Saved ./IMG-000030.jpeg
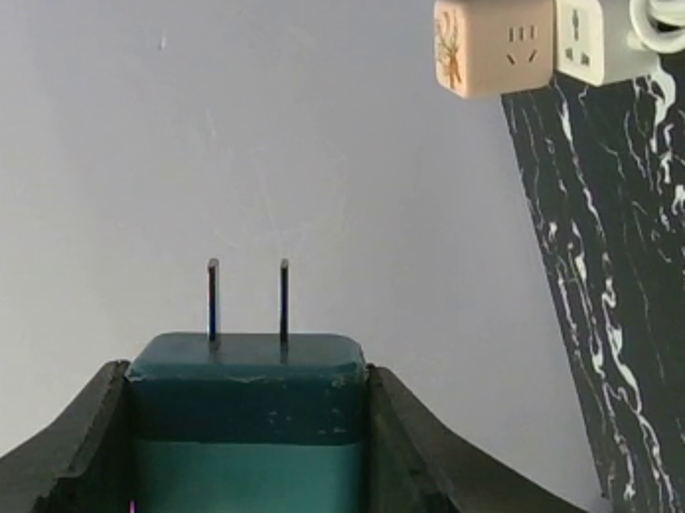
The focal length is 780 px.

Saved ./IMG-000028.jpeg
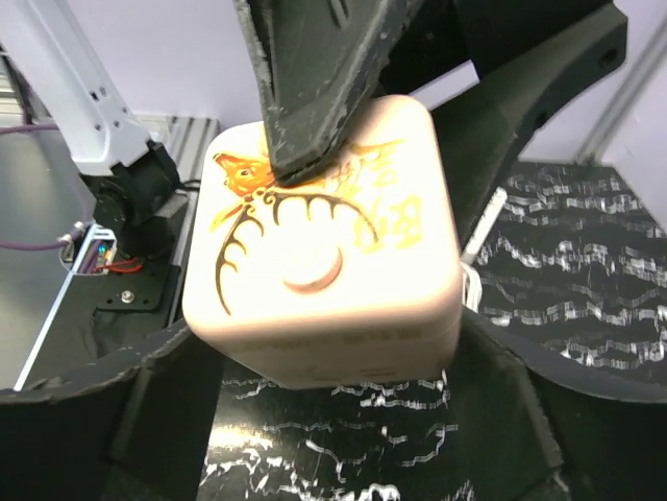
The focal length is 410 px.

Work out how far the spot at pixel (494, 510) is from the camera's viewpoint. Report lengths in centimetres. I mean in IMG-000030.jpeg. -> 8.1 cm or so.
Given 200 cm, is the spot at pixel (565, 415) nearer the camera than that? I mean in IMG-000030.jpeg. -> Yes
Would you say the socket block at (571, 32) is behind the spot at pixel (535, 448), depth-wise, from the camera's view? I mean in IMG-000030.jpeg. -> No
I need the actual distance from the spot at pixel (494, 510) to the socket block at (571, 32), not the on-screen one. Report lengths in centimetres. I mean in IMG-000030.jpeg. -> About 42.8 cm, straight-line.
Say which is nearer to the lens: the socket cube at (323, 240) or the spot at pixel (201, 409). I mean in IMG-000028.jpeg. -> Going with the socket cube at (323, 240).
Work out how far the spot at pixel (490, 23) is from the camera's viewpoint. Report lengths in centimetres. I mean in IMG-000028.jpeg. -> Its depth is about 14.5 cm.
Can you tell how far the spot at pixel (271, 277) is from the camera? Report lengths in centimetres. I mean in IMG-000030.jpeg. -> Somewhere near 72.0 cm.
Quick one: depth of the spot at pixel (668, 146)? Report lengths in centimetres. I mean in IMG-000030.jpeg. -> Approximately 45.4 cm.
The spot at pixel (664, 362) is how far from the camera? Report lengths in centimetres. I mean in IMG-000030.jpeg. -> It's 51.2 cm away.
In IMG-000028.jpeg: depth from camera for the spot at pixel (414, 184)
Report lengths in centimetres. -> About 8.1 cm.
